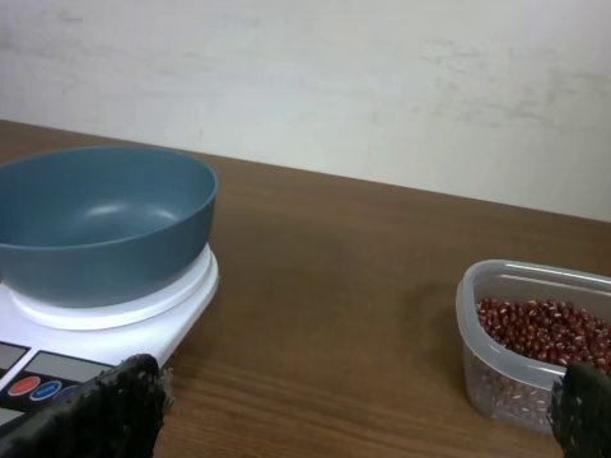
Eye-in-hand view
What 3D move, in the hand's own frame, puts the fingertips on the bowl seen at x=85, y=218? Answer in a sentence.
The gripper should go 0.250 meters to the left, 0.072 meters down and 0.263 meters forward.
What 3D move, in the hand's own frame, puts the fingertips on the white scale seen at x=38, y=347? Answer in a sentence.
Shift 0.217 meters to the left, 0.114 meters down and 0.141 meters forward.
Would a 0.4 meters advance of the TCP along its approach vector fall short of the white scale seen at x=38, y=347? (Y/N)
N
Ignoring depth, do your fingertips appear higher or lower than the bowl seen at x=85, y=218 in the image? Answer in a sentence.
In the image, the fingertips appear lower than the bowl seen at x=85, y=218.
